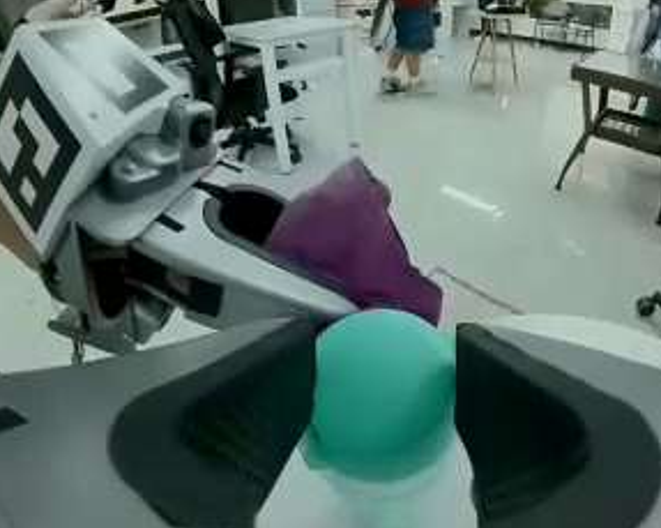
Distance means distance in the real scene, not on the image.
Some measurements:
A straight line from the point at (316,227) to the point at (176,326) would be 132cm long.
A straight line from the point at (489,270) to the point at (482,77) would be 284cm long.
A straight line from the point at (321,148) to the point at (263,160) would be 38cm long.
The range from the camera to the point at (321,148) is 221cm.
Along the camera's viewing axis, the point at (316,227) is 16cm out.
The distance between the camera and the point at (263,160) comes out to 214cm.
Behind the point at (190,275), at a greater camera distance, sits the point at (482,77), by 295cm.
The z-distance from the camera to the point at (489,270) is 130cm.
